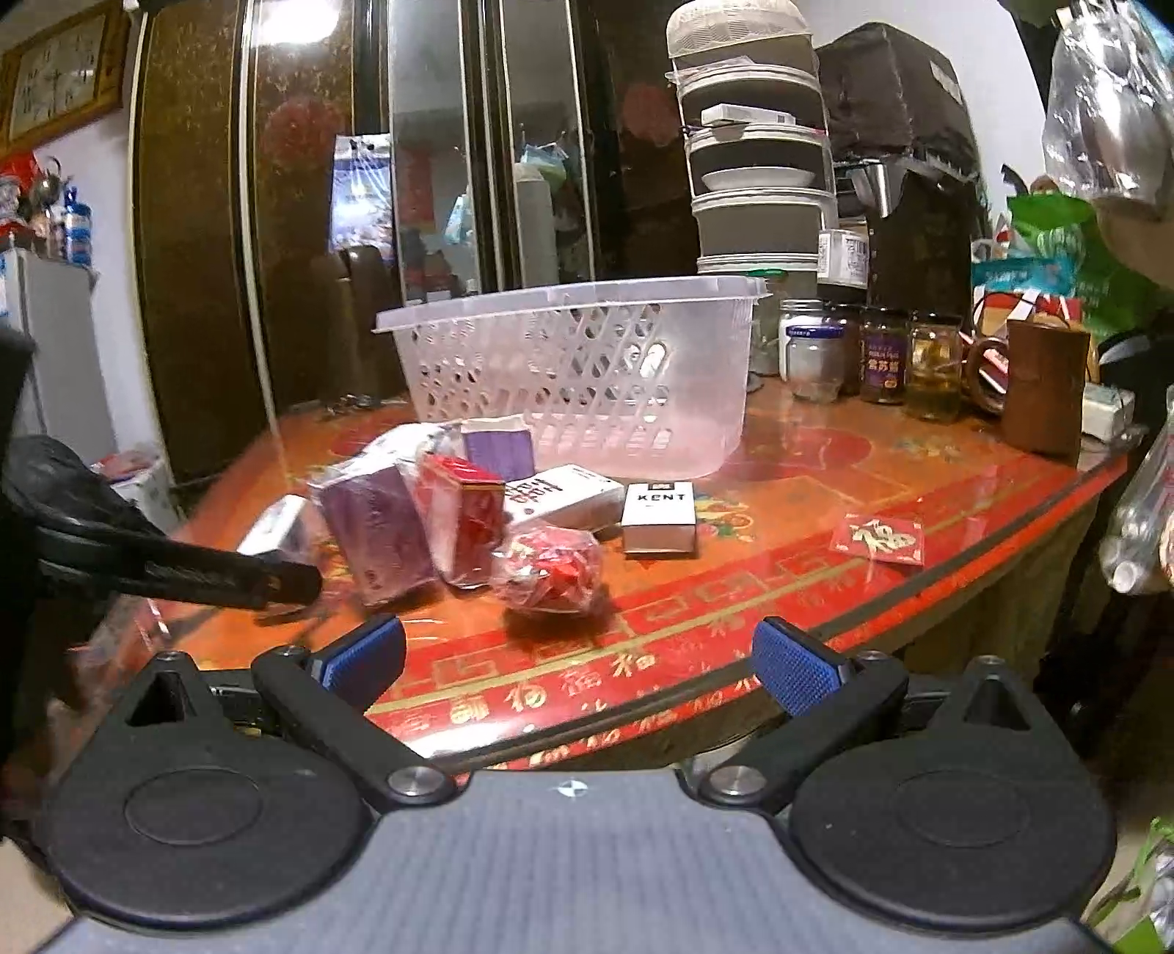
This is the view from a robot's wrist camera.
Q: Does this frame include the KENT pack? Answer yes or no.
A: Yes
Q: brown mug visible? Answer yes or no.
A: Yes
